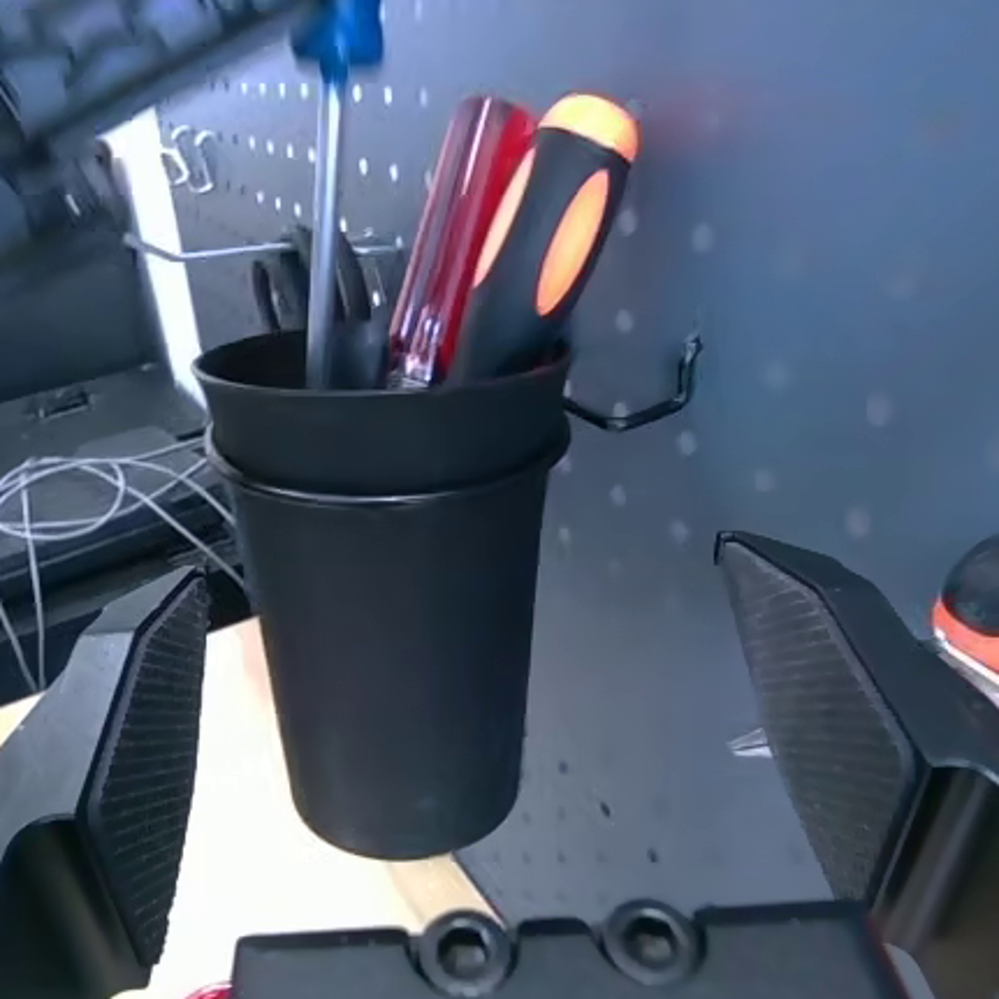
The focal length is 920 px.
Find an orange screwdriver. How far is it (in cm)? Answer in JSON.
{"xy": [555, 216], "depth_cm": 20.2}
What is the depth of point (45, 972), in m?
0.08
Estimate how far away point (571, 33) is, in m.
0.23
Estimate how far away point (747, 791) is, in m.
0.24
